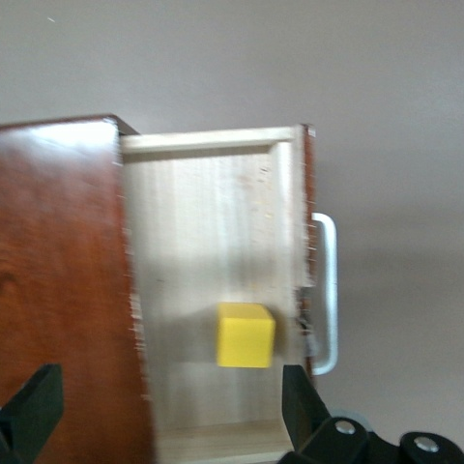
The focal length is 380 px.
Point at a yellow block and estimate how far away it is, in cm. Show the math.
Pixel: (246, 324)
Edge pixels: (245, 366), (246, 303)
Apparent size = sqrt((246 - 245)^2 + (366 - 303)^2) = 63 px
Actual size: about 6.1 cm
Depth = focal length * actual size / apparent size = 380 * 6.1 / 63 = 36.8 cm
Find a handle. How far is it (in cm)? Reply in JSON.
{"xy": [333, 347], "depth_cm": 38.0}
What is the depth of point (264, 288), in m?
0.40
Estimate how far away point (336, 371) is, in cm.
53.7
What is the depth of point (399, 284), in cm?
52.0
